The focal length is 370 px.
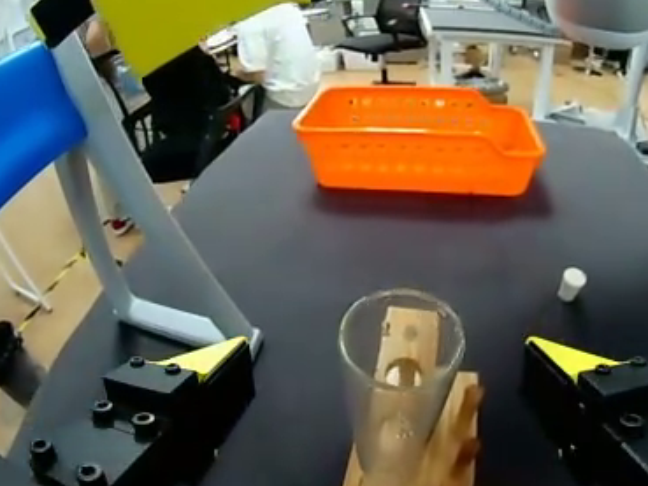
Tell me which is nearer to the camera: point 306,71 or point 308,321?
point 308,321

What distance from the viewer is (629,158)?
0.439 metres

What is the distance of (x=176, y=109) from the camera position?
3.762ft

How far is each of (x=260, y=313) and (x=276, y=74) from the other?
1.567 m

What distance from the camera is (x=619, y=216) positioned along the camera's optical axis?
350 mm

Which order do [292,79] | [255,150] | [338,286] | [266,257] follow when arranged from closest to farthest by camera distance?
1. [338,286]
2. [266,257]
3. [255,150]
4. [292,79]

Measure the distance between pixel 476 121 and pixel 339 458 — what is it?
0.458 metres

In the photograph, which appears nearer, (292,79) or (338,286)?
(338,286)

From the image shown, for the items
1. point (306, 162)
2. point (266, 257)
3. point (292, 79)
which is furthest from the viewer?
point (292, 79)

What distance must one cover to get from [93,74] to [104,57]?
113.7 centimetres

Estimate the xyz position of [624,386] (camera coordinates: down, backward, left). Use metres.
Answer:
(0.032, -0.054, -0.059)

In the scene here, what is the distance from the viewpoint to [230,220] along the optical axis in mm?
447

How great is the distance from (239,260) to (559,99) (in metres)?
3.177

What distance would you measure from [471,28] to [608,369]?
67.10 inches

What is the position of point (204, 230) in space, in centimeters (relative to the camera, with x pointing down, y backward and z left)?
(-1.3, -43.6, 14.5)

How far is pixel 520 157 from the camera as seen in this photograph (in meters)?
0.356

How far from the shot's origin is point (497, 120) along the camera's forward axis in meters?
0.466

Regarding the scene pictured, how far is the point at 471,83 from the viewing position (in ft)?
6.660

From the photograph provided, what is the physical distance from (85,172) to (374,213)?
30.4 centimetres

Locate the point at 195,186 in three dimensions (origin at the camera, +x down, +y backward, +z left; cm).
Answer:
(-7.8, -51.9, 18.9)

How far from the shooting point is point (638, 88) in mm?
1513

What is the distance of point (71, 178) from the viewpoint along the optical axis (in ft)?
0.735

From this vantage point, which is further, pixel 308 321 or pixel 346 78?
pixel 346 78
